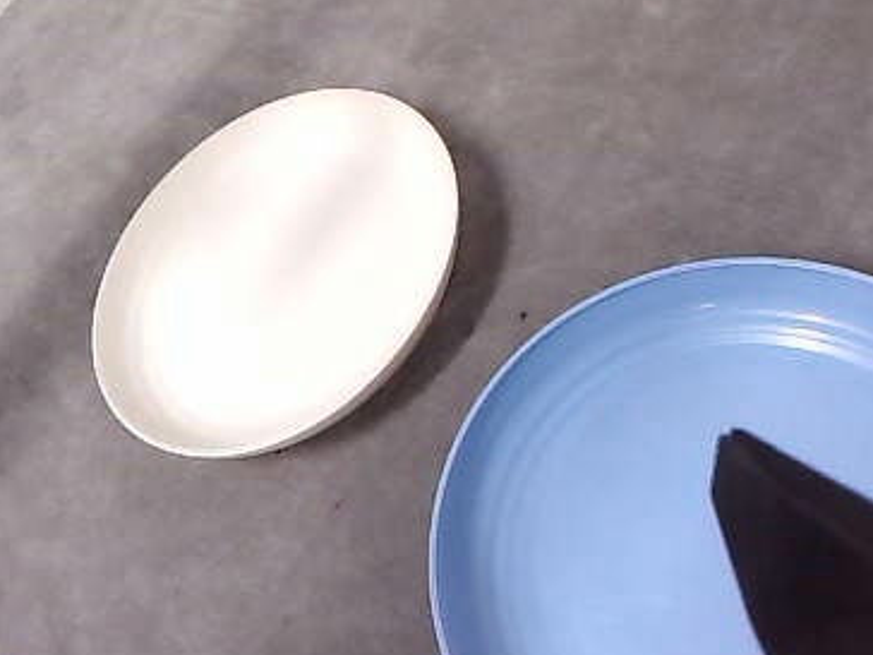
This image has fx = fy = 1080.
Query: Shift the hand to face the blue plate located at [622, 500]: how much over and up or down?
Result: The move is 0.105 m right and 0.157 m down.
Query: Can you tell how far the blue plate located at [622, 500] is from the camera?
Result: 0.374 m or so.
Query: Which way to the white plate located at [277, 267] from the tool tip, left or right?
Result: Should be left.
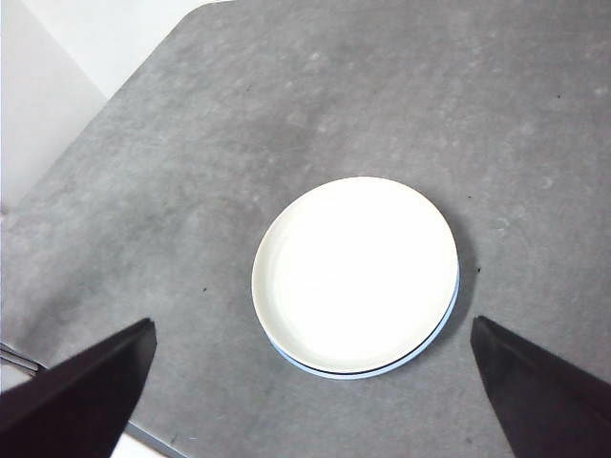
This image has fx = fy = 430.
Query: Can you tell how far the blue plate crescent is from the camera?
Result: 0.365 m or so.
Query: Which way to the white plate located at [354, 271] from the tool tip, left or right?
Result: Should be right.
